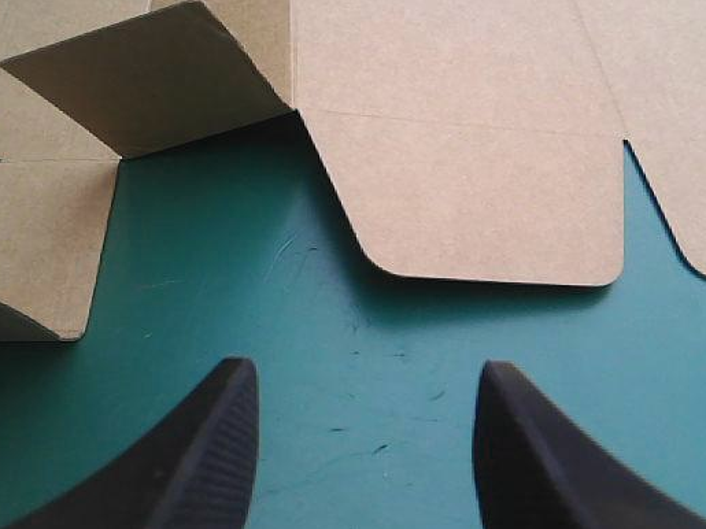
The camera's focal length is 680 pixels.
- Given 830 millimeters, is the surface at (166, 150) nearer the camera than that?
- yes
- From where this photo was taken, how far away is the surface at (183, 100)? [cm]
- I'd say 31.0 centimeters.
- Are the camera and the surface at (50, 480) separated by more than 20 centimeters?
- yes
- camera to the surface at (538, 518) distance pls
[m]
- 0.088 meters, roughly.
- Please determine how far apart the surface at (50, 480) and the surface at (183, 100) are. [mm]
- It comes to 168 millimeters.
